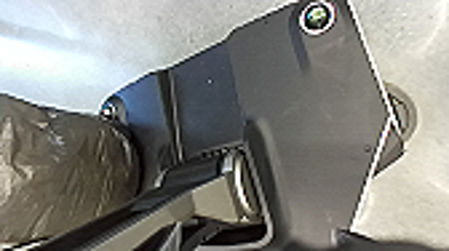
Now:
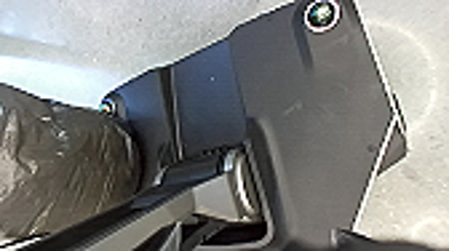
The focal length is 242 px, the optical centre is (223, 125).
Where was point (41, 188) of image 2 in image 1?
[38, 193]
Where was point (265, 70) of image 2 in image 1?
[262, 73]
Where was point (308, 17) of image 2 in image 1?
[304, 20]
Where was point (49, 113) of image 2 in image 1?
[46, 120]
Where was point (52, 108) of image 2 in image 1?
[48, 114]
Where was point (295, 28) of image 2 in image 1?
[291, 30]
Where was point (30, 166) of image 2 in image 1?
[26, 172]
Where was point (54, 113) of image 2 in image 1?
[51, 119]
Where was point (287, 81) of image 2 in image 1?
[284, 83]
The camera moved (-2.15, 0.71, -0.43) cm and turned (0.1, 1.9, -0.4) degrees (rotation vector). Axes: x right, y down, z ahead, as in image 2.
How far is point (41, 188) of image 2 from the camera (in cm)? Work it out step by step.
In image 1: (38, 193)
Lens distortion: small
With the camera's turn undone = (38, 193) rotated by (-0.1, -1.9, 0.4) degrees = (24, 194)
Parallax in x = 24 - 41 = -17 px
Pixels from centre = 24 - 223 = -199 px
Depth = (focal length × move right - pixels from centre × move ahead) / parallax = (242 × (-2.15) - (-199) × (-0.43)) / (-17) = (-520.3 - 85.57) / (-17) = -605.87 / (-17) = 35.6 cm
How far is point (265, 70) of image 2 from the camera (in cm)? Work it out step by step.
In image 1: (262, 73)
Lens distortion: small
With the camera's turn undone = (262, 73) rotated by (-0.1, -1.9, 0.4) degrees = (254, 74)
Parallax in x = 254 - 265 = -11 px
Pixels from centre = 254 - 223 = 31 px
Depth = (focal length × move right - pixels from centre × move ahead) / parallax = (242 × (-2.15) - 31 × (-0.43)) / (-11) = (-520.3 - (-13.33)) / (-11) = -506.97 / (-11) = 46.1 cm
